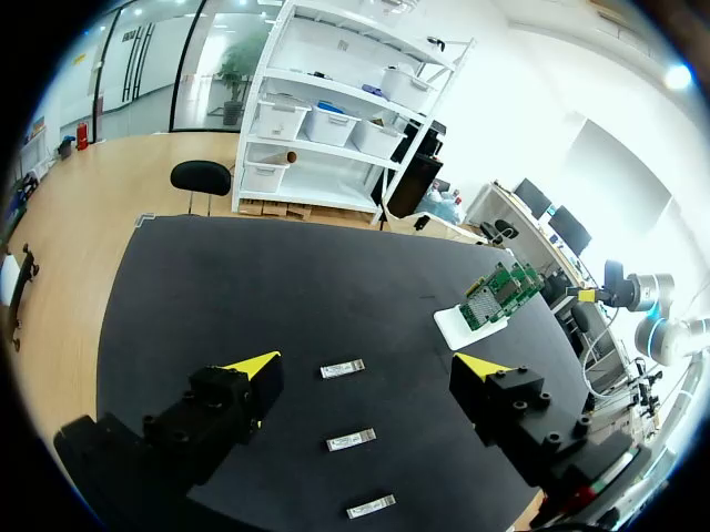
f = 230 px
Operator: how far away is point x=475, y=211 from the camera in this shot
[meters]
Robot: Point x=475, y=211 sits about 2.875 meters away.
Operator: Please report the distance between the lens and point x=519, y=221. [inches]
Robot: It's 110.0 inches away.
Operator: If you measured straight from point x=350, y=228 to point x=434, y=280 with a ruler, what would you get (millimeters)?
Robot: That's roughly 211 millimeters.
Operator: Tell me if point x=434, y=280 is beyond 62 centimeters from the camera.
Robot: no
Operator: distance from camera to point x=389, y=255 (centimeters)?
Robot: Its depth is about 48.0 centimeters.
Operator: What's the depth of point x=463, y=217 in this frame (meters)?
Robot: It's roughly 2.146 meters from the lens.
